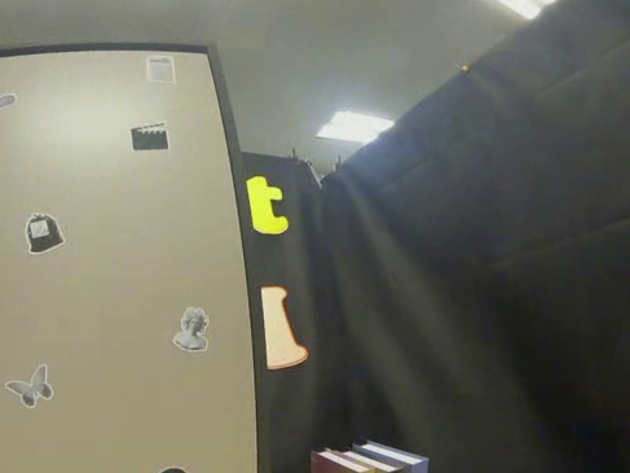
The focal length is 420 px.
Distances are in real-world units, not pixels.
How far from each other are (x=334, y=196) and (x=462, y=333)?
0.78 metres

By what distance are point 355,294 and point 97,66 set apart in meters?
1.12

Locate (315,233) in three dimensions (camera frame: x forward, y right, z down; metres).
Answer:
(1.639, 0.002, -0.012)

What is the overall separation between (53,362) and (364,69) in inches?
118.78

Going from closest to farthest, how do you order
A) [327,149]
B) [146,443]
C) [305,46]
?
[146,443], [305,46], [327,149]

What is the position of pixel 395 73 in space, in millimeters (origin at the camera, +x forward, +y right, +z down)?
(2904, 696, -1368)

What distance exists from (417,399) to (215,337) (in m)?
0.90

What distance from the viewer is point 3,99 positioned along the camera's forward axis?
1.169 ft

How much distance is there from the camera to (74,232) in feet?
1.13

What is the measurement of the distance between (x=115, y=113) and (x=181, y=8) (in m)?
2.05

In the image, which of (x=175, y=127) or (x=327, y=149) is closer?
(x=175, y=127)

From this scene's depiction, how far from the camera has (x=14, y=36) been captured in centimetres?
171.1

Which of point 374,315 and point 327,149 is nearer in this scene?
point 374,315

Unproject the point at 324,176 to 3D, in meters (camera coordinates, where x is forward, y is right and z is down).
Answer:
(1.678, 0.047, -0.267)

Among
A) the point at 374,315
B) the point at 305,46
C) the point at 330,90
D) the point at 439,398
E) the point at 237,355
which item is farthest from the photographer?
the point at 330,90

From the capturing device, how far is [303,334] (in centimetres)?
145.8

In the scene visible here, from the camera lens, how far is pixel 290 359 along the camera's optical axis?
1378 mm

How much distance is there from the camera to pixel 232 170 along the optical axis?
0.46 m

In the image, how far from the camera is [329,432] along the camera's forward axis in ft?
4.11

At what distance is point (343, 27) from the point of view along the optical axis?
235.7 cm

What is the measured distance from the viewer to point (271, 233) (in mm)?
1643

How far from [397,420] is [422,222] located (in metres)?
0.63

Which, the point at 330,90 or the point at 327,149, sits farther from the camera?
the point at 327,149
